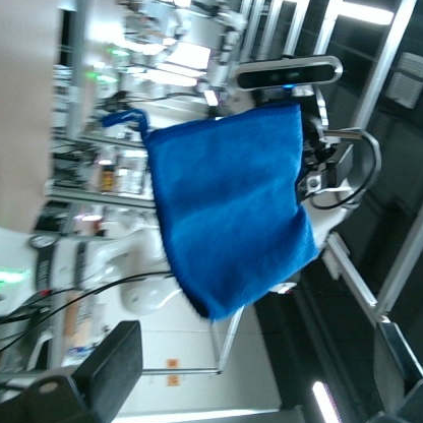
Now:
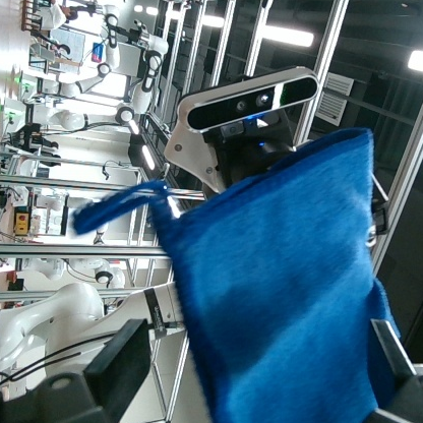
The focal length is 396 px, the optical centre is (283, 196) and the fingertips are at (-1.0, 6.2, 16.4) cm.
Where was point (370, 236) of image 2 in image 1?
[307, 182]
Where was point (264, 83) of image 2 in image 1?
[294, 64]
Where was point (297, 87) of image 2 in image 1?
[319, 70]
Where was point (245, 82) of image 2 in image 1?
[283, 61]
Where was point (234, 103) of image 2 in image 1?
[270, 74]
